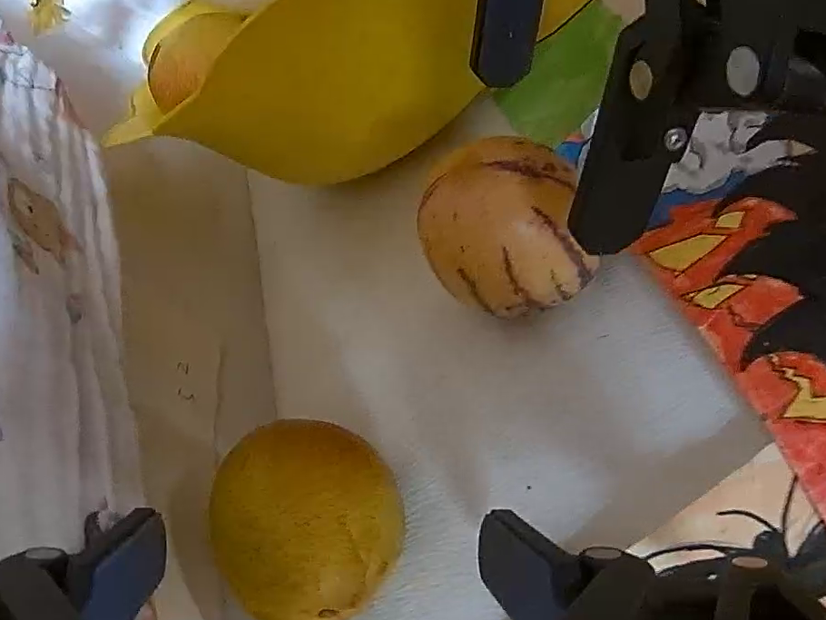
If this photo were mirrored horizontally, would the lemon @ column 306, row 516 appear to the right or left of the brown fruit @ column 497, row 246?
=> right
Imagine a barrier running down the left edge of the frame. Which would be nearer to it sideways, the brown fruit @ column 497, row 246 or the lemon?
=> the lemon
